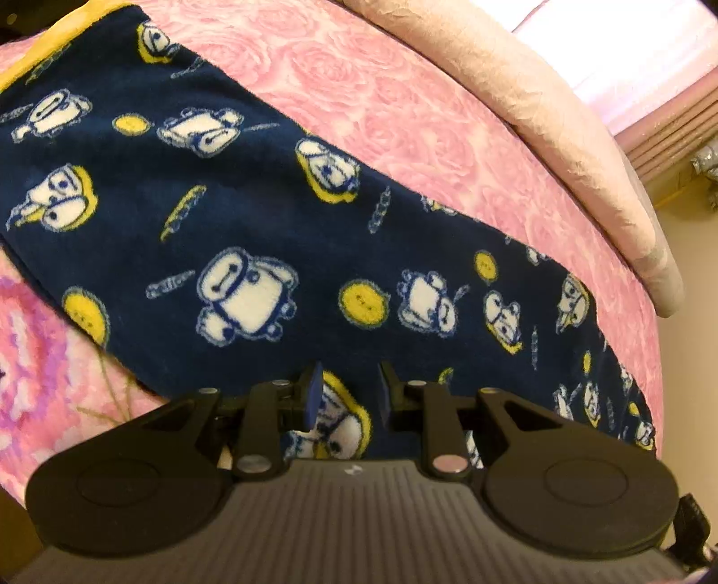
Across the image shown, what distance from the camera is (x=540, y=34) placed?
108.6 cm

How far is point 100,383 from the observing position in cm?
13.1

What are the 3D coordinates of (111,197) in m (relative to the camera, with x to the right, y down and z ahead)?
(-0.144, -0.055, 0.150)

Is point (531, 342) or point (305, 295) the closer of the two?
point (305, 295)

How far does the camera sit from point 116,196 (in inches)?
5.98

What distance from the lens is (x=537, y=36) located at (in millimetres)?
1100

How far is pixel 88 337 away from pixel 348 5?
63.0 cm

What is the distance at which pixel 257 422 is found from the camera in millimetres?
78

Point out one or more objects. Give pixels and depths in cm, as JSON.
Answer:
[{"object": "navy trousers", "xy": [251, 214], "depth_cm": 19.1}]

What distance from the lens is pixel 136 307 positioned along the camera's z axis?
0.473ft

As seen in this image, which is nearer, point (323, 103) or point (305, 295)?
point (305, 295)

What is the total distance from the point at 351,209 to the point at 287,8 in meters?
0.413

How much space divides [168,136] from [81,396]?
162 mm

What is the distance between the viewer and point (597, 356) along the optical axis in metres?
0.332

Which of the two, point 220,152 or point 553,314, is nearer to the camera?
point 220,152

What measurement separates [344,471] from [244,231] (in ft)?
0.514

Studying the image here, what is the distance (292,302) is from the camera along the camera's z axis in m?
0.184

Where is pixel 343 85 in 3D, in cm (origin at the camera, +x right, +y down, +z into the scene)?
(-1.8, -24.2, 33.8)
